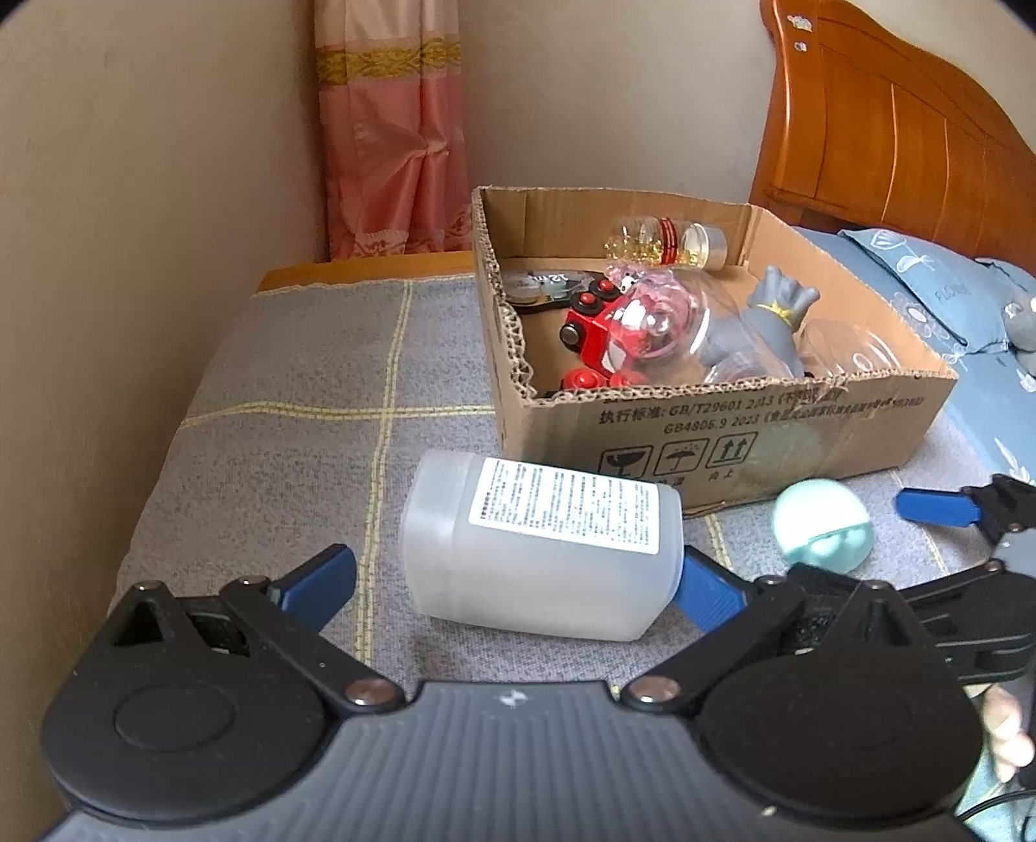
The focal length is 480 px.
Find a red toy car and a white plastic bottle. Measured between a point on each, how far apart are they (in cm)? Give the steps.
Red toy car: at (599, 341), depth ≈ 23.9 cm
White plastic bottle: at (538, 545), depth ≈ 12.2 cm
Gap across the image ≈ 8.5 cm
Depth gap = 23.9 - 12.2 = 11.7 cm
Total distance = √(gap across the image² + depth gap²) = √(8.5² + 11.7²) = 14.5 cm
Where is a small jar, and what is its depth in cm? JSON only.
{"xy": [674, 241], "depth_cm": 32.6}
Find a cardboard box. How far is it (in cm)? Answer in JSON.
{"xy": [745, 428], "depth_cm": 17.2}
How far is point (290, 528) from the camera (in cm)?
19.6
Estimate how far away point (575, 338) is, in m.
0.25
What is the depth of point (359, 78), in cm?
52.4
